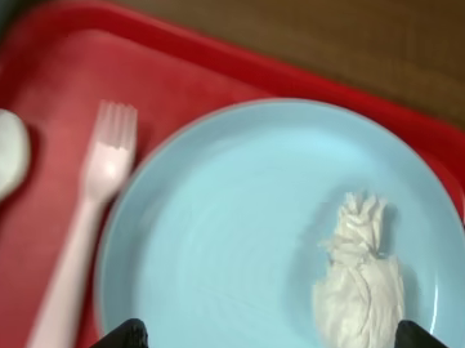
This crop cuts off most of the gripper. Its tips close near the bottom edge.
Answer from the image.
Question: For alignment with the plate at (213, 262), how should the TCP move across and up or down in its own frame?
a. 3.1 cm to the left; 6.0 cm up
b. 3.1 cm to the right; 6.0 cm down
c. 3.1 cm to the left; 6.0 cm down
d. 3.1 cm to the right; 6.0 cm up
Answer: c

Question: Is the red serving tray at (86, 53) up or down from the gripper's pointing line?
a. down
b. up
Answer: b

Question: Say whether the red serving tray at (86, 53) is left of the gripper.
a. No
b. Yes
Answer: b

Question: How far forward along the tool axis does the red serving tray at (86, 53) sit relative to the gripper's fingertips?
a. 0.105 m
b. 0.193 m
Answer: b

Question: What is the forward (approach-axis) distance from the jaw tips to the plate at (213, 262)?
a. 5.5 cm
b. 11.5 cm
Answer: b

